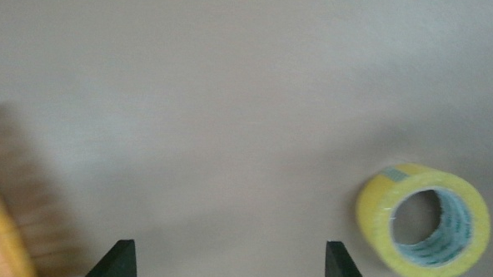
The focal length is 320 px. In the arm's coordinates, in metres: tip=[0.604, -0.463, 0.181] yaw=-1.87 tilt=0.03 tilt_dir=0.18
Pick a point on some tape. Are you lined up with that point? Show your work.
Tape: pixel (456, 244)
Where the gripper would land: (244, 185)
Gap right in the picture ≈ 0.209 m
Gap up in the picture ≈ -0.056 m
Picture right, in the arm's axes = (cos(yaw), sin(yaw)) = (cos(-1.87), sin(-1.87)) = (-0.295, -0.956)
Picture up, in the arm's axes = (-sin(yaw), cos(yaw)) = (0.956, -0.295)
Move = gap right · picture right + gap up · picture up = 0.209 · (-0.295, -0.956) + (-0.056) · (0.956, -0.295) = (-0.115, -0.183) m
New position = tip + move = (0.604, -0.463) + (-0.115, -0.183) = (0.489, -0.646) m
Distance to move = √((-0.115)² + (-0.183)²) = 0.216 m
Lined up (within 0.02 m)? 0.216 ≥ 0.02, so no
